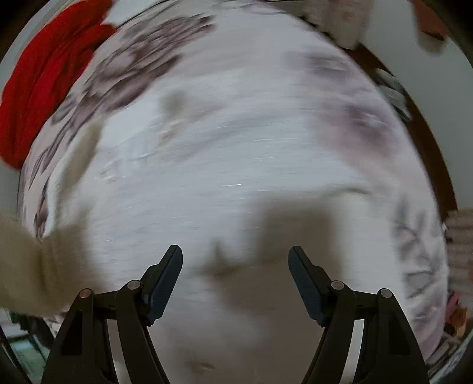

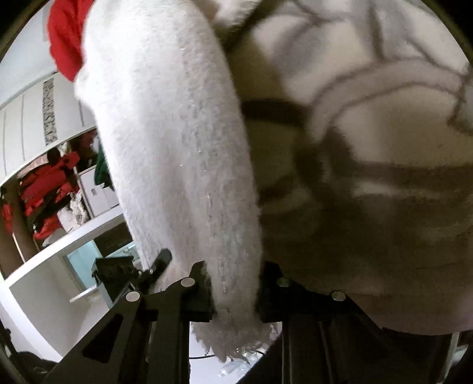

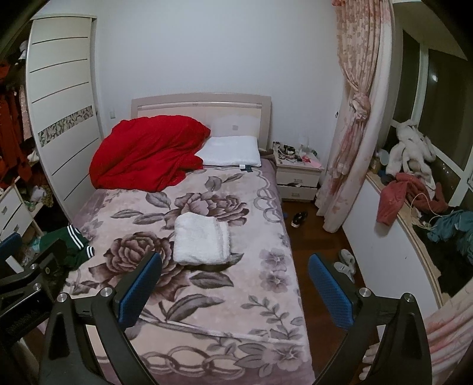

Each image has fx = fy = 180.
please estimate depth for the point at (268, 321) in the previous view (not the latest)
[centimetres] 6.4
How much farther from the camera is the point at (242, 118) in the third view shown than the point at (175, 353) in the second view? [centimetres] 151.2
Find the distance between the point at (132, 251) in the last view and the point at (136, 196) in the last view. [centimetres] 46.1
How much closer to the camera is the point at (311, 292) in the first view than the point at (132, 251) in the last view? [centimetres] 70.5
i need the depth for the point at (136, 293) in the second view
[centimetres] 6.9
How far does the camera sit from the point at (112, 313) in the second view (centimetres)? 5.5
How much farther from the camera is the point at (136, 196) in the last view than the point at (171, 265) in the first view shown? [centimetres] 101.0
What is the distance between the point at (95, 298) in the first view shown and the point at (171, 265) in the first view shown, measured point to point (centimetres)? 4.9
